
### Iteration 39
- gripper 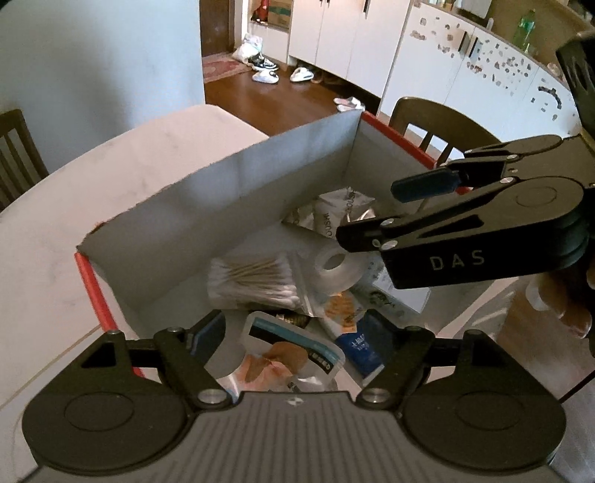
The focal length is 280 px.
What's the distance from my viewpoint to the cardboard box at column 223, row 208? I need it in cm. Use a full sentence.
From the look of it, the cardboard box at column 223, row 208 is 23 centimeters from the camera.

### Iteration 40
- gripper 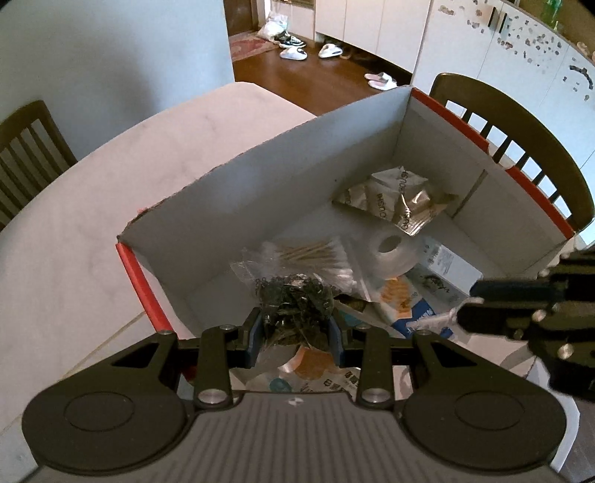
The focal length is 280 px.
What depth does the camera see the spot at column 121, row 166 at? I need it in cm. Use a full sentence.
From the viewpoint of this photo, the spot at column 121, row 166 is 31 centimeters away.
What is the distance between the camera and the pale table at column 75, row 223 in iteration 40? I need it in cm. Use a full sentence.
From the lens, the pale table at column 75, row 223 in iteration 40 is about 27 centimeters away.
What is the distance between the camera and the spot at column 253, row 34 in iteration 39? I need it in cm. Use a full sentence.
The camera sees the spot at column 253, row 34 in iteration 39 at a depth of 220 centimeters.
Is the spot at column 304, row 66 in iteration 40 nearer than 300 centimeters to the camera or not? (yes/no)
yes
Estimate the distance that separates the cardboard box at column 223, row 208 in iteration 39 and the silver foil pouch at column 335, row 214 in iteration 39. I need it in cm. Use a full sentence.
The distance from the cardboard box at column 223, row 208 in iteration 39 to the silver foil pouch at column 335, row 214 in iteration 39 is 11 centimeters.
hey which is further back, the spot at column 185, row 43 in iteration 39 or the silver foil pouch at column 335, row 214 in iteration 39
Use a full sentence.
Out of the spot at column 185, row 43 in iteration 39 and the silver foil pouch at column 335, row 214 in iteration 39, the one further from the camera is the spot at column 185, row 43 in iteration 39.
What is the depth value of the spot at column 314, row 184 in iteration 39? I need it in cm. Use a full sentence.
The camera is separated from the spot at column 314, row 184 in iteration 39 by 29 centimeters.
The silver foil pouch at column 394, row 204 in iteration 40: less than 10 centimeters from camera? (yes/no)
no
